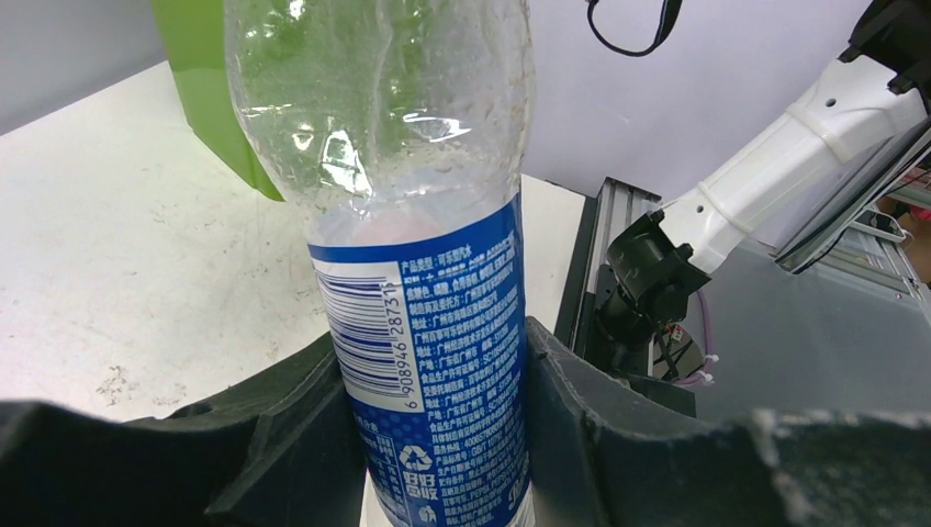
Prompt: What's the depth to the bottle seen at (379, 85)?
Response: 8.1 cm

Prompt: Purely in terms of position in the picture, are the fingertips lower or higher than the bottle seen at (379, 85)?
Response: lower

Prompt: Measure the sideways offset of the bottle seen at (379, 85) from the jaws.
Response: 0.9 cm left

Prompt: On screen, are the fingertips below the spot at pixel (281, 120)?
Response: yes

